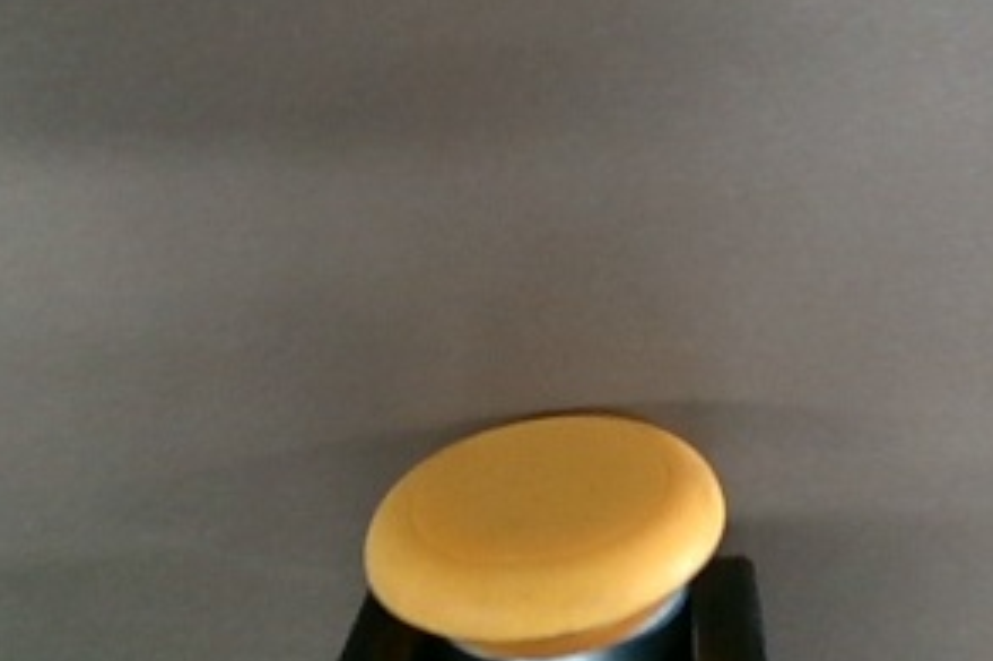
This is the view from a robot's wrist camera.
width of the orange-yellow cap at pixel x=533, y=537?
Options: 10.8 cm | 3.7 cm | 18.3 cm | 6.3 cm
3.7 cm
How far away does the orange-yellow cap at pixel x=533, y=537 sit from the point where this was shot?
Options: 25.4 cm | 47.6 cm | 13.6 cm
13.6 cm
